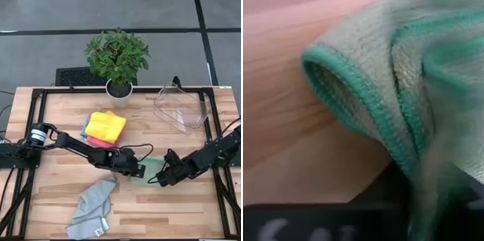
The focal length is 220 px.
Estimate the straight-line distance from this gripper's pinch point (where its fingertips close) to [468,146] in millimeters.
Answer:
30

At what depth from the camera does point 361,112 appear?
0.082 metres

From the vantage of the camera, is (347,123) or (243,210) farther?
(347,123)

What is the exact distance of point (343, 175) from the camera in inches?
3.23

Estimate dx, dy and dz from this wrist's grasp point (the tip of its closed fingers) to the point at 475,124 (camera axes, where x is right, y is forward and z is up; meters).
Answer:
(0.033, 0.002, 0.018)

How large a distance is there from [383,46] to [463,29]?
5.0 centimetres

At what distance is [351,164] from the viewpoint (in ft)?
0.274

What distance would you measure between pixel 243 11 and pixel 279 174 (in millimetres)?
47

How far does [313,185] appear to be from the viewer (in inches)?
3.00

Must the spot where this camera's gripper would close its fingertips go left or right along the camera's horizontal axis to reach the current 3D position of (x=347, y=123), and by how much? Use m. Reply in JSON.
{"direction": "left", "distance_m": 0.032}

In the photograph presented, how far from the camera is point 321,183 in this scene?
0.078 metres

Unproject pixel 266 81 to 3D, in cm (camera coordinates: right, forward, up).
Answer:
(-2.8, 6.8, 1.1)

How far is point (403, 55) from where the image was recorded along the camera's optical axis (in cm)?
9.2

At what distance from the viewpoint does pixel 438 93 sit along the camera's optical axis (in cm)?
9.9

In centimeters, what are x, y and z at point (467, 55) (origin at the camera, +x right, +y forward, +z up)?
(5.4, 10.6, 3.4)

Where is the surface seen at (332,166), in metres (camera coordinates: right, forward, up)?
(-0.011, 0.079, -0.016)

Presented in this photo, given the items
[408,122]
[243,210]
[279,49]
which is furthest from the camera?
[408,122]

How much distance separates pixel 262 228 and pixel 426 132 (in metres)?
0.072

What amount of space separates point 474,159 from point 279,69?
10.1cm

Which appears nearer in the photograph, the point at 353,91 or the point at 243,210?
the point at 243,210

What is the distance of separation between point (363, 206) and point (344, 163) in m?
0.047

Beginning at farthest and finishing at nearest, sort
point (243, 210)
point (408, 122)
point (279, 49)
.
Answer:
point (408, 122), point (279, 49), point (243, 210)

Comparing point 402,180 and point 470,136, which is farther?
point 470,136

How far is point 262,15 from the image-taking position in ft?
0.217

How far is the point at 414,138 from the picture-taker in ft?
0.300
